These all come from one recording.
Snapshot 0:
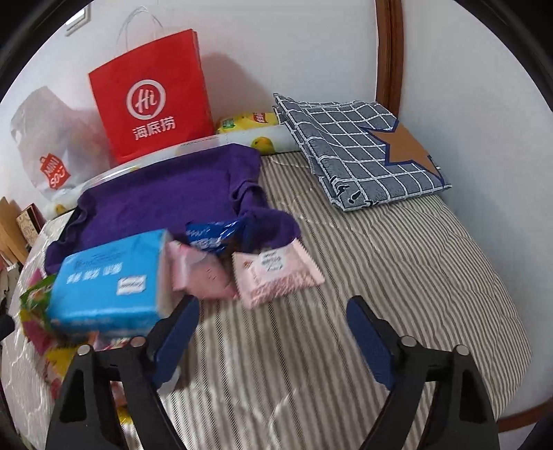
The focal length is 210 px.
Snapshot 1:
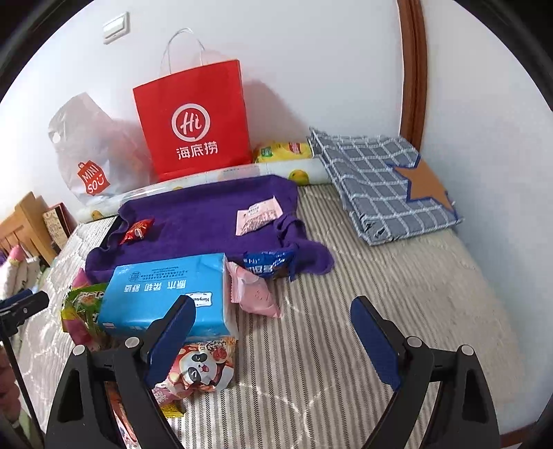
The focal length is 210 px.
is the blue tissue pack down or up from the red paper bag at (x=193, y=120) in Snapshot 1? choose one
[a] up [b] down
b
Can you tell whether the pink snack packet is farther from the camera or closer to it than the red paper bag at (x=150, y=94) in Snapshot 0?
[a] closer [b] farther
a
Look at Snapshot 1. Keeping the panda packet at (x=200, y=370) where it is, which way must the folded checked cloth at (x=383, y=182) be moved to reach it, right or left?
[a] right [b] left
b
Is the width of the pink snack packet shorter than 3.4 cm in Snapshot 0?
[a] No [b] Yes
a
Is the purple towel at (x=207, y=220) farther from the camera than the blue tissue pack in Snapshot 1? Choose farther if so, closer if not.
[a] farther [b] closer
a
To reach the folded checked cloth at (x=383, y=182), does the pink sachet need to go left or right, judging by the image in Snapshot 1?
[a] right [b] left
a
